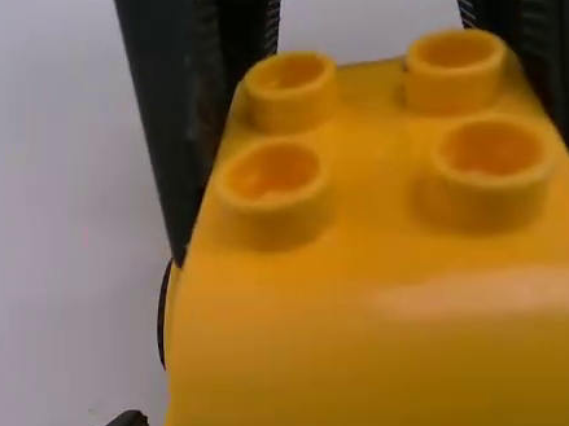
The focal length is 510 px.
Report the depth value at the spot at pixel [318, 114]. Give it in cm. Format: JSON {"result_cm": 5.6}
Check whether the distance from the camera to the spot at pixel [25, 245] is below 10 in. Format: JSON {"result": true}
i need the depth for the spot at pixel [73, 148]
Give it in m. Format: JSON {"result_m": 0.182}
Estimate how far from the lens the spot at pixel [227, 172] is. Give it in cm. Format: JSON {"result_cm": 4.7}
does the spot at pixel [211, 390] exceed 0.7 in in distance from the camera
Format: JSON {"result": true}
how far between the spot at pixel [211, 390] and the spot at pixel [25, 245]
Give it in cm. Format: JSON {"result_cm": 13.1}
